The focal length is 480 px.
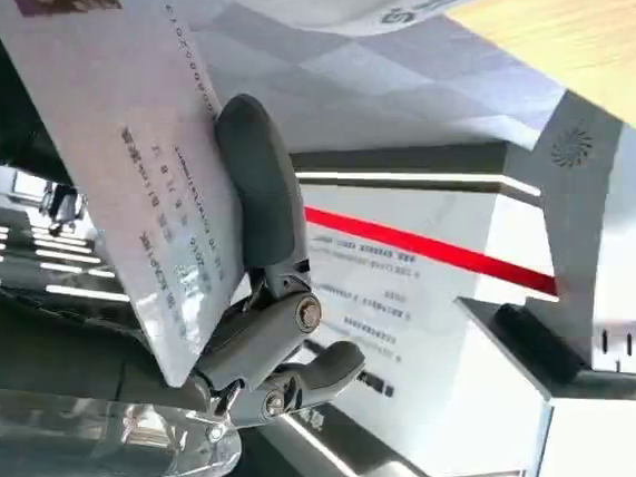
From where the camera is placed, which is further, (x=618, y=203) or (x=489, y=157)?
(x=489, y=157)

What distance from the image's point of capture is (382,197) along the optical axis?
12.859 feet

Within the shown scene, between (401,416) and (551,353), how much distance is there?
249.2 cm

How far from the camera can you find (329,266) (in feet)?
14.06

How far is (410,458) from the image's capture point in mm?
3245

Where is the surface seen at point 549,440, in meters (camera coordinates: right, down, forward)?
(1.709, 1.501, 3.731)

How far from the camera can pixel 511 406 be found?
3503 mm

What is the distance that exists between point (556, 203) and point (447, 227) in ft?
7.36

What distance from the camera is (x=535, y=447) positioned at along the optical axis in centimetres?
373.1

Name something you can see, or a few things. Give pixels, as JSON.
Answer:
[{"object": "pale ID card", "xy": [138, 152]}]

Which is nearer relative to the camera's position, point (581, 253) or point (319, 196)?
point (581, 253)

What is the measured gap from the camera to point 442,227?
134.93 inches

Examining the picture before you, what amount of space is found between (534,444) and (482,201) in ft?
6.27

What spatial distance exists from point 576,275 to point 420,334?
7.740 feet

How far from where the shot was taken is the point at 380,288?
3.75 metres

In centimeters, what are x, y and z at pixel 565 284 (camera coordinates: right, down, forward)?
(55.3, 10.3, 113.3)

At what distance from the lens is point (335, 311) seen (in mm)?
4103

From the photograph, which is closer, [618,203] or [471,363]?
[618,203]
